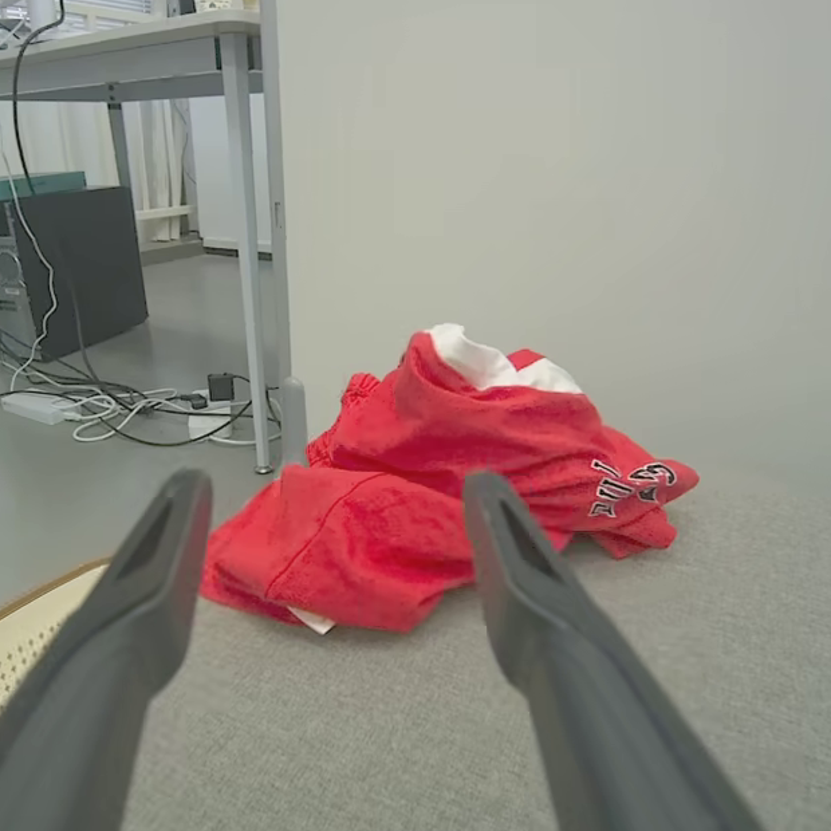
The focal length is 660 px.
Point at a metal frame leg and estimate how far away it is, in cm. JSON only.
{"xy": [235, 47], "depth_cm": 99.4}
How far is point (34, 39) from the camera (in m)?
1.19
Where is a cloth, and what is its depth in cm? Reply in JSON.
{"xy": [342, 550], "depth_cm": 31.4}
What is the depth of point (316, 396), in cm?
105.8
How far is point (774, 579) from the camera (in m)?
0.35
